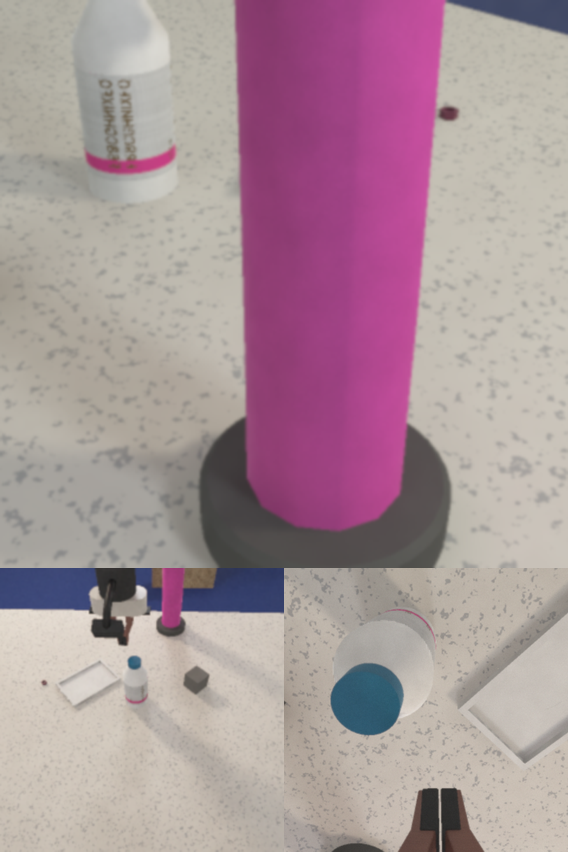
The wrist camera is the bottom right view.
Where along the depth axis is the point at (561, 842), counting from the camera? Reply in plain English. 34 cm or so.
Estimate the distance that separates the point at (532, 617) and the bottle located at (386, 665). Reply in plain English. I'd say 15 cm.
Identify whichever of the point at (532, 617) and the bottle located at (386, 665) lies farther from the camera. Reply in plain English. Farther: the point at (532, 617)
